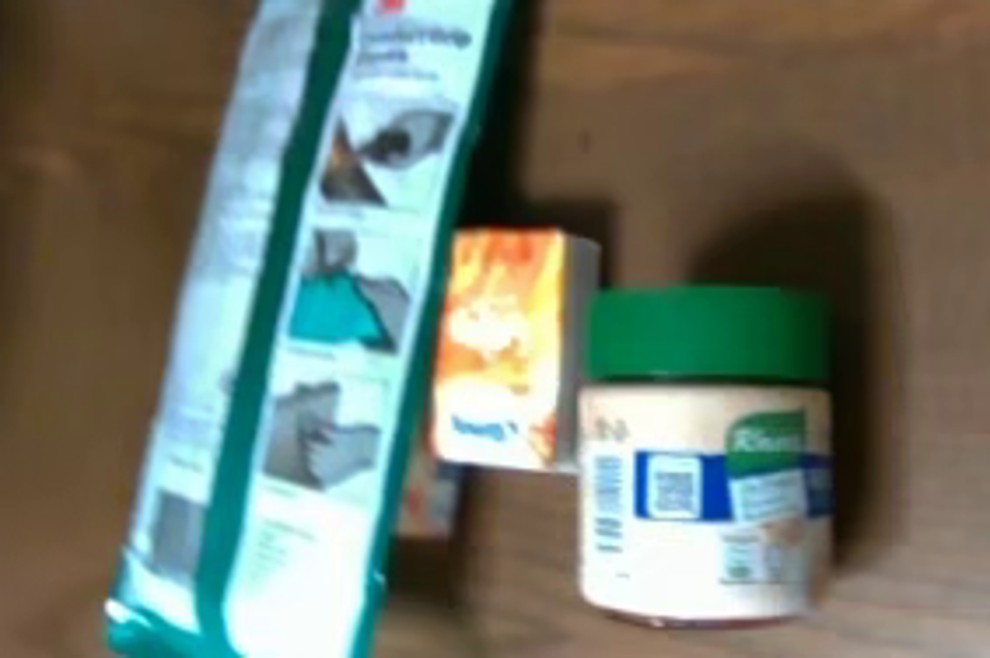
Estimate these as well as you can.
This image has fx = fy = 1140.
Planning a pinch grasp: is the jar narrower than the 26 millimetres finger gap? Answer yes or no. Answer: no
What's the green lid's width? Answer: 22 millimetres wide.
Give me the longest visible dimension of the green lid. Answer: Looks like 61 millimetres.
